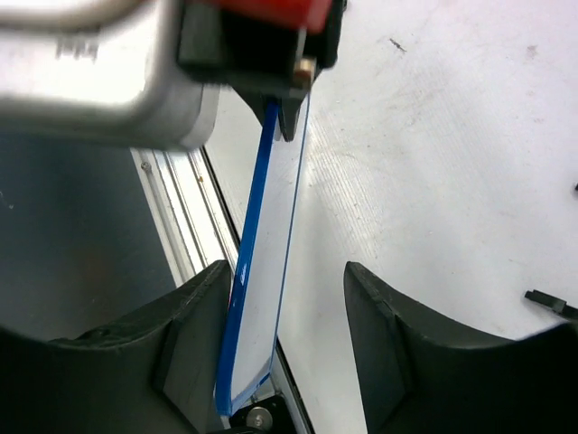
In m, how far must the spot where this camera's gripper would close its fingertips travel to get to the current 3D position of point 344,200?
0.305

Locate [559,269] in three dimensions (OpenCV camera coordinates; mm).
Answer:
(318, 63, 411)

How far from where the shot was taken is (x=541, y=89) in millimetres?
446

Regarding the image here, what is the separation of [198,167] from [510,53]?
43.2 centimetres

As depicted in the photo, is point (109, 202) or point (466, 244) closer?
point (466, 244)

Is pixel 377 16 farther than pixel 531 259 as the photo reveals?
Yes

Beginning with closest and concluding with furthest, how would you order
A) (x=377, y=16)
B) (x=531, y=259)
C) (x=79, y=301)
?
1. (x=531, y=259)
2. (x=79, y=301)
3. (x=377, y=16)

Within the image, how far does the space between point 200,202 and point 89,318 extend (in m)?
0.202

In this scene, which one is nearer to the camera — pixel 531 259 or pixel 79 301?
pixel 531 259

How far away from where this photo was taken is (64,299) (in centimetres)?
45.0

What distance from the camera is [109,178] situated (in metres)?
0.472

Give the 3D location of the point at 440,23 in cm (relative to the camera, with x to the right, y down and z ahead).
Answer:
(20.5, -25.7, 47.0)

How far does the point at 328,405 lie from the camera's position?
1.335 ft

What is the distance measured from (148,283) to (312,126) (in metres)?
0.289

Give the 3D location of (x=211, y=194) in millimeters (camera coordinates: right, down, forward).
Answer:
(-97, -27, 457)

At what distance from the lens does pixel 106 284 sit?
44.9 centimetres

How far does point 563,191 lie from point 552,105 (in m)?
0.110

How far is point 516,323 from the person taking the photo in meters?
0.405

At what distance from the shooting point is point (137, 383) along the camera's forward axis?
0.199 ft

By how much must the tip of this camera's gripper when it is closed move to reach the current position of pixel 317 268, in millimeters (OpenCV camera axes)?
(40, 46, 283)

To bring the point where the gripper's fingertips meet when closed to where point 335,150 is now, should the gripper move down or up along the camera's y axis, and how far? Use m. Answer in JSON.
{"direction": "up", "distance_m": 0.102}

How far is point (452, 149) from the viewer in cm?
44.2

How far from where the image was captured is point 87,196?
1.542 feet

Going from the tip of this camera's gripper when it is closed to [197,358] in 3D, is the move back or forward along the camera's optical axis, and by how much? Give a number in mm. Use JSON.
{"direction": "back", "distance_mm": 52}

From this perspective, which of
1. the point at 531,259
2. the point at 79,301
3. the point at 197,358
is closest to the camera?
the point at 197,358

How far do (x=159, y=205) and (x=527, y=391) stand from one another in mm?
465

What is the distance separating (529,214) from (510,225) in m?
0.027
